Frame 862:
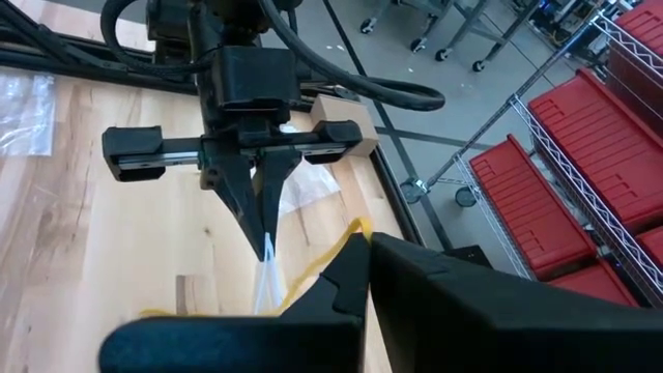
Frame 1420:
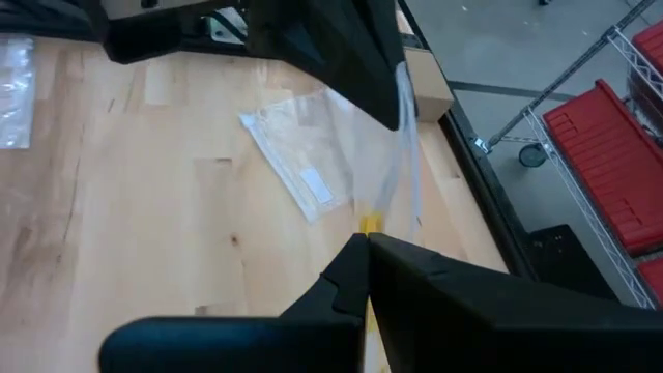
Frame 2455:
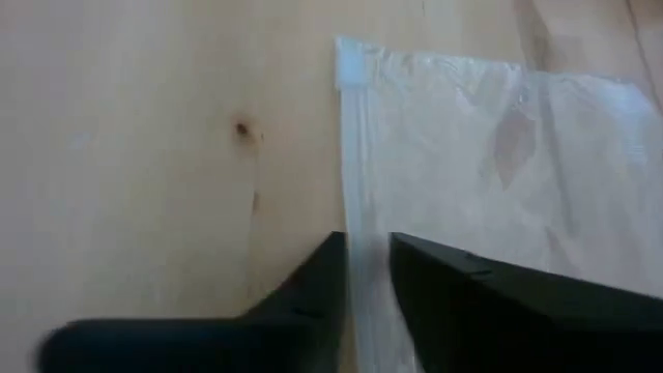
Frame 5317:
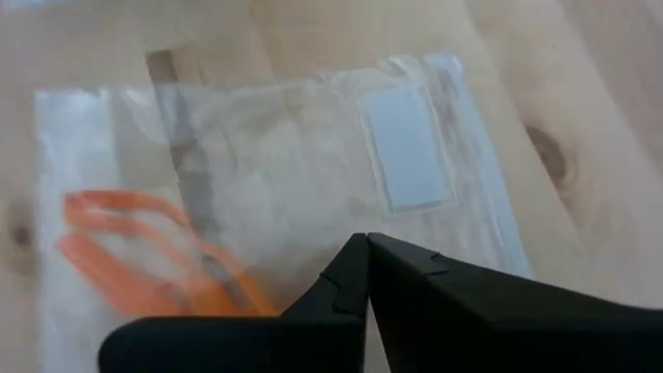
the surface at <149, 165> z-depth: 117 millimeters
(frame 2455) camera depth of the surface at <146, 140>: 94 millimeters
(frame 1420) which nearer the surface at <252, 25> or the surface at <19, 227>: the surface at <252, 25>
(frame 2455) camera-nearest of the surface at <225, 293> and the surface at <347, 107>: the surface at <225, 293>
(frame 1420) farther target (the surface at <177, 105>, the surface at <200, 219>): the surface at <177, 105>
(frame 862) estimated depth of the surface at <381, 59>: 2753 millimeters
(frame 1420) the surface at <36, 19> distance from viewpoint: 365 millimeters
